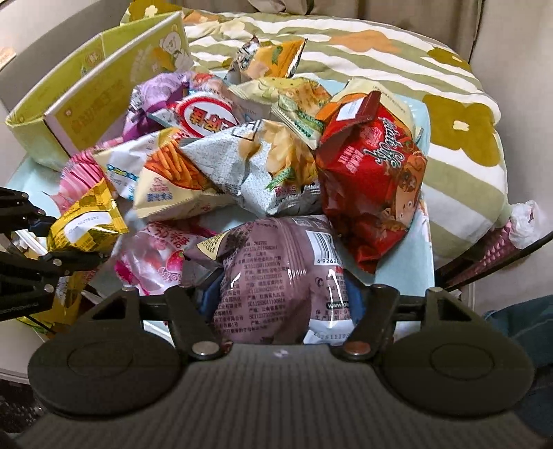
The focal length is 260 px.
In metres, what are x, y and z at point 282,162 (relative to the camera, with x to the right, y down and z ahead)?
(0.002, -0.038, 0.182)

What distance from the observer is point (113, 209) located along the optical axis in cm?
17.1

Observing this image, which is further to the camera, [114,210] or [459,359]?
[114,210]

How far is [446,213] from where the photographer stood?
471 mm

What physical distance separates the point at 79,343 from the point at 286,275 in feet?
0.297

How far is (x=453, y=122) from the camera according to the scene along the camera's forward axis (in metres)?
0.522

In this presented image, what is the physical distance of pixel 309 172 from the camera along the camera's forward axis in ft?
0.610

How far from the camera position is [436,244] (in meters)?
0.502

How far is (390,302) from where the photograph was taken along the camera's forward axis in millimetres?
79

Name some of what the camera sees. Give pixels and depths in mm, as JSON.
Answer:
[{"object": "grey chips bag", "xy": [263, 162], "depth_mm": 187}, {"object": "mauve bag", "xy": [277, 269], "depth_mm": 118}, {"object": "striped flowered blanket", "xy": [432, 86], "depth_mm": 609}, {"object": "red bag", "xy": [370, 180], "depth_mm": 159}]

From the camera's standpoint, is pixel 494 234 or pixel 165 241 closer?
pixel 165 241

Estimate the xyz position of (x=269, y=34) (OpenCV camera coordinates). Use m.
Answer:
(-0.043, -0.753, 0.884)

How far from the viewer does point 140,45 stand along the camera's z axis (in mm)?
271

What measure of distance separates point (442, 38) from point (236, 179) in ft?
4.648

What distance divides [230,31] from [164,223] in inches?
41.57

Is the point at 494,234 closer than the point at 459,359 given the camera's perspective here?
No

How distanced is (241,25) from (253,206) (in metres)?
1.096

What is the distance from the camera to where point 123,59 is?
257 millimetres
